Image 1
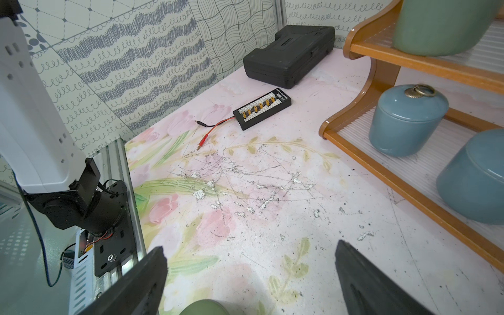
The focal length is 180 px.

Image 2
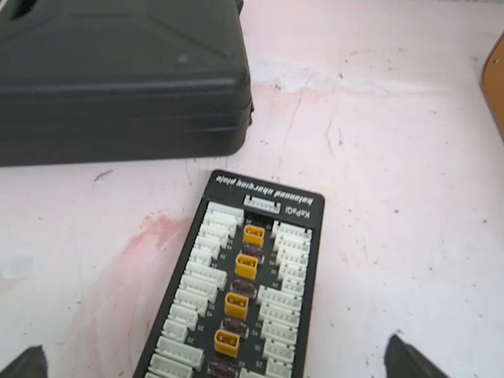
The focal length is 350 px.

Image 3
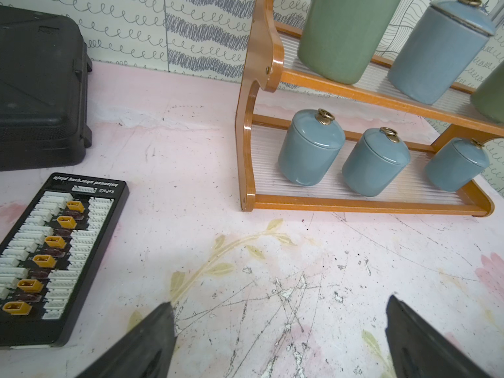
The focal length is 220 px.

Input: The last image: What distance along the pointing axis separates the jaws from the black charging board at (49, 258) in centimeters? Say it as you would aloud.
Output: Seven centimetres
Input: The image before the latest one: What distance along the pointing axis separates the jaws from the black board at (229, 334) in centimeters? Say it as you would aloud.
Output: Four centimetres
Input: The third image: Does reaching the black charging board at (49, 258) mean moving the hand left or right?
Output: Left
